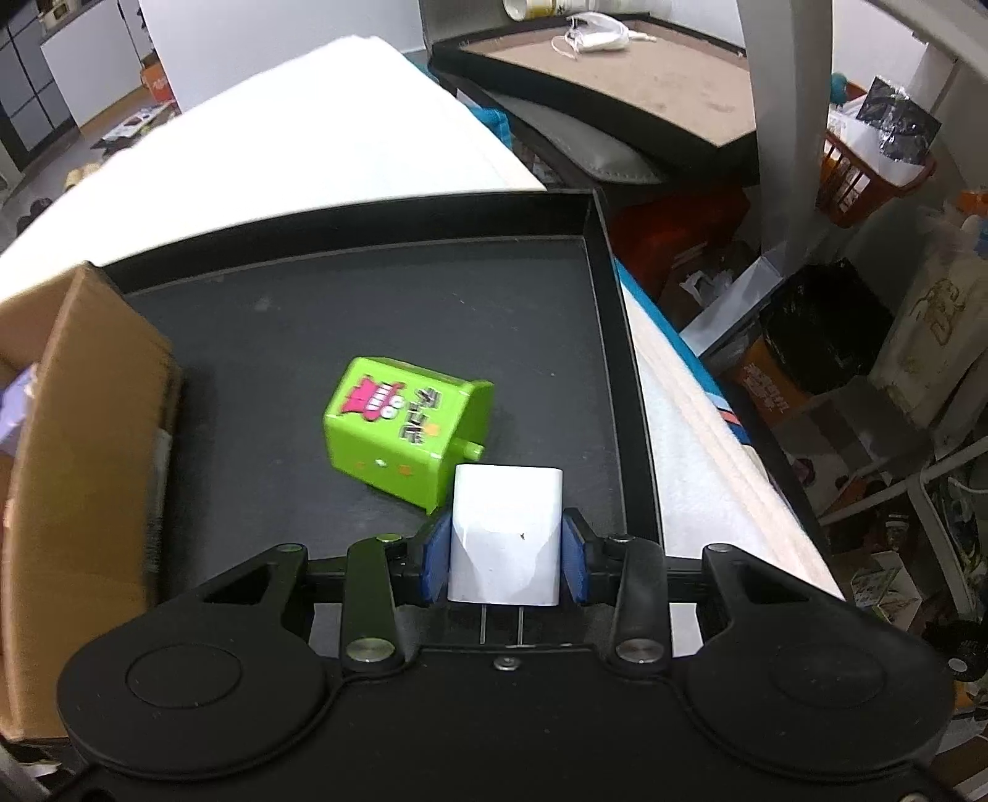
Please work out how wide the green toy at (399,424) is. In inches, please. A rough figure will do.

2

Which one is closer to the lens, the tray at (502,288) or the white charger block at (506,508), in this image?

white charger block

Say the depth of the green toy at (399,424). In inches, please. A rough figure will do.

6

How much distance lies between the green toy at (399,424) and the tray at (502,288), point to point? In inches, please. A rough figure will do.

4

